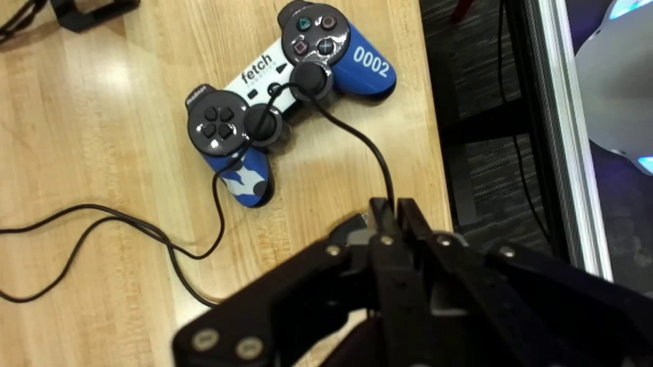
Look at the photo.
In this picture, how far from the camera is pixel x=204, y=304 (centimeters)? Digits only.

31.1

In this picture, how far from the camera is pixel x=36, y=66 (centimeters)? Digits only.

31.4

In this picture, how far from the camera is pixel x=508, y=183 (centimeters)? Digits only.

125.3

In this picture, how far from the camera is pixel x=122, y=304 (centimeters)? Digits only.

31.9

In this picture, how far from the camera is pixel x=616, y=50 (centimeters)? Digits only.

34.8

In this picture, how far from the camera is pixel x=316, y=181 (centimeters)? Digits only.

30.6

